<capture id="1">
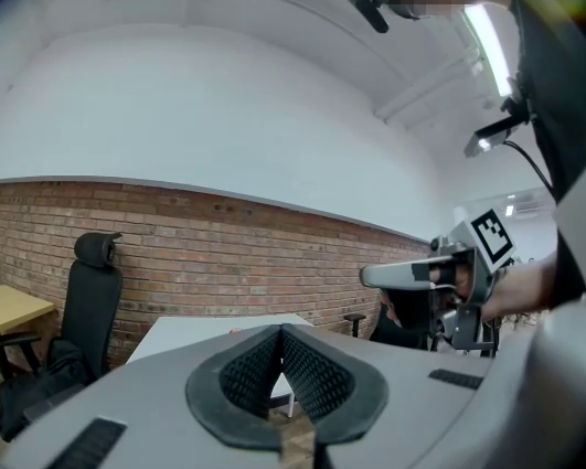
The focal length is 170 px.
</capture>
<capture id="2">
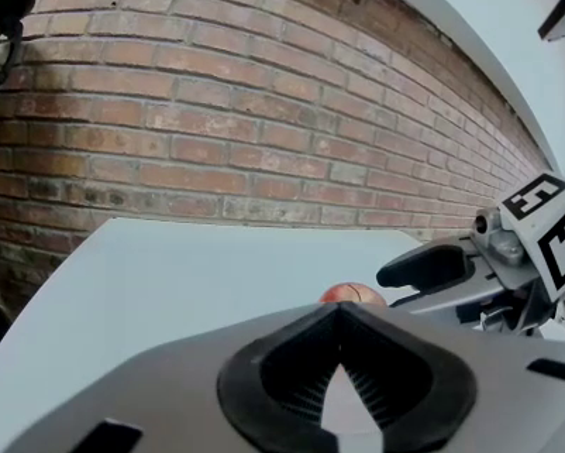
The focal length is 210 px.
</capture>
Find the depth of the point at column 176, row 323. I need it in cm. Estimated at 23.3 cm.
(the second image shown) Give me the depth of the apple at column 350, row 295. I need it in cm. Its depth is about 19.3 cm.
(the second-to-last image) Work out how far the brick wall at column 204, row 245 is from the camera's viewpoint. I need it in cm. Somewhere near 82.2 cm.
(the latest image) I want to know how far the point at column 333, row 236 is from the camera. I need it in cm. I'd estimate 54.8 cm.
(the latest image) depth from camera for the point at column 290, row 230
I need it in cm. Roughly 54.0 cm.
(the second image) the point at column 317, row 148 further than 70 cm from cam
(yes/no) No
